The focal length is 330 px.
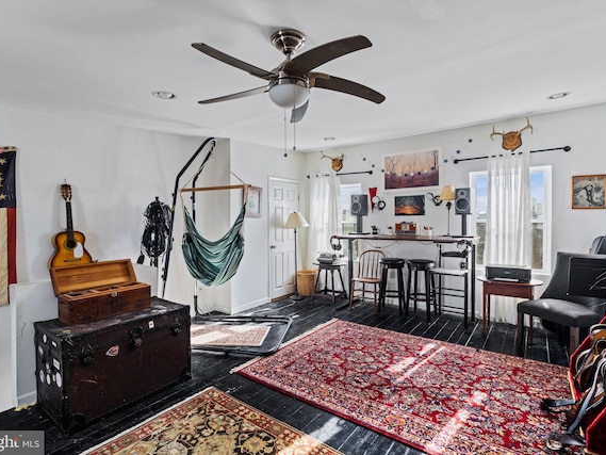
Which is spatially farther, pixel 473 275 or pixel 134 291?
pixel 473 275

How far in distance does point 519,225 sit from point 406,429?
294cm

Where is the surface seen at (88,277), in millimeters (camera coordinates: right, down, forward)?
(-1796, 421, 2852)

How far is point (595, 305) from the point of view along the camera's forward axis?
3.02 metres

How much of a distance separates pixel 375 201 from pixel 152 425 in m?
4.07

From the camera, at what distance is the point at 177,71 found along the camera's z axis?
8.27ft

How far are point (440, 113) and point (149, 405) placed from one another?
3.89 m

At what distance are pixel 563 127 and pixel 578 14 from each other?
2.38m

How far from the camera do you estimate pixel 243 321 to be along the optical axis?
4.40 meters

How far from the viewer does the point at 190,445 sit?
202 cm

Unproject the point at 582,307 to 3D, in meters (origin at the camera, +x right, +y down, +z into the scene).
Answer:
(2.56, 0.73, 3.00)

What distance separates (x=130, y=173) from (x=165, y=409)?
9.17ft

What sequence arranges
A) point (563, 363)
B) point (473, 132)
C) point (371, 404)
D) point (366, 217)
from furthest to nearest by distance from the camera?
point (366, 217) > point (473, 132) > point (563, 363) > point (371, 404)

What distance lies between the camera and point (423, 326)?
4081mm

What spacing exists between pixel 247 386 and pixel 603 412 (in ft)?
7.52

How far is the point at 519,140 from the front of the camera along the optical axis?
3967mm

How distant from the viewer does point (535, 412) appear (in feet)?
7.41

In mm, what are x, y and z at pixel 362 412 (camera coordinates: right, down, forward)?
(420, 1299, 2330)

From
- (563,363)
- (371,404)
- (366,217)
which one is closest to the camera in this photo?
(371,404)

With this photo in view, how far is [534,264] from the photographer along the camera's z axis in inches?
158

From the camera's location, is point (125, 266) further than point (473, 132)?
No

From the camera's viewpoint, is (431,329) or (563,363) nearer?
(563,363)

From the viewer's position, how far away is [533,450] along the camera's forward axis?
1906 millimetres
